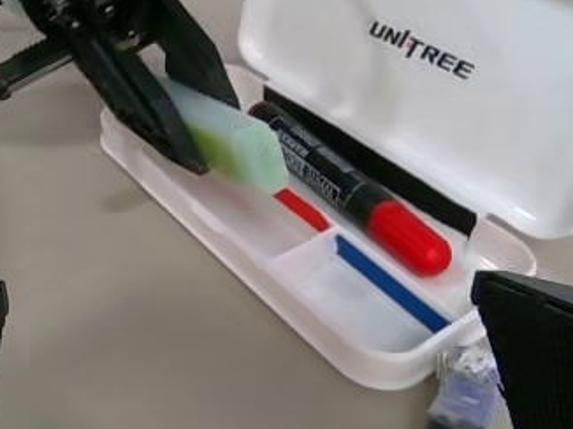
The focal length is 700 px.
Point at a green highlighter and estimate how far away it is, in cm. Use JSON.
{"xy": [225, 139], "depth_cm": 24.3}
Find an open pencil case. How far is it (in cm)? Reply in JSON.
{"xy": [463, 65], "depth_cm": 26.2}
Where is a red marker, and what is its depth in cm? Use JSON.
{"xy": [348, 196], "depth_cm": 27.6}
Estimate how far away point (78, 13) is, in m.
0.25
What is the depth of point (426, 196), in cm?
27.7
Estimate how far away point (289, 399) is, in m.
0.22
